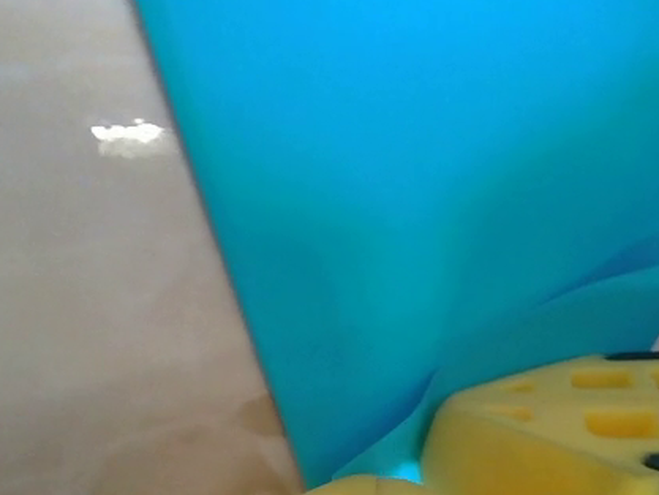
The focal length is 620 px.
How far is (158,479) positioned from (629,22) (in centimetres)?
10.5

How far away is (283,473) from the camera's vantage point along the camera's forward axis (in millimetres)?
91

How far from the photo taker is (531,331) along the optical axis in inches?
4.28

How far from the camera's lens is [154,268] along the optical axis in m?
0.075

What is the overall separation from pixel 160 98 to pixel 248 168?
13mm

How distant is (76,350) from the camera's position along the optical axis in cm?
7.3

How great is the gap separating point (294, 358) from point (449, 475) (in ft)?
0.102

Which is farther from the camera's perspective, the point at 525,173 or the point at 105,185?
the point at 525,173

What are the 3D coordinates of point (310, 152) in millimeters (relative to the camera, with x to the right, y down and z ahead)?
(-2, -12, 82)

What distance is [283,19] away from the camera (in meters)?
0.076

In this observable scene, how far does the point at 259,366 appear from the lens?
85mm

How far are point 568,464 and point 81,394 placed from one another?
59 millimetres

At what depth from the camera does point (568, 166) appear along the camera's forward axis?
0.106 m

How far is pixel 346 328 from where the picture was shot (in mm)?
90

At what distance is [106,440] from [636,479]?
0.062m

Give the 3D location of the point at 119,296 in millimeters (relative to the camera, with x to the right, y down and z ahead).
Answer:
(-24, 6, 74)

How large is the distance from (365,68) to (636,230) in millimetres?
69

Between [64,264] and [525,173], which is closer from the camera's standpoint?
[64,264]

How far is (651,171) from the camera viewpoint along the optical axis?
0.118 metres

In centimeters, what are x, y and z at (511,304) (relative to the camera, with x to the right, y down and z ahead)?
(3.1, 1.0, 10.5)
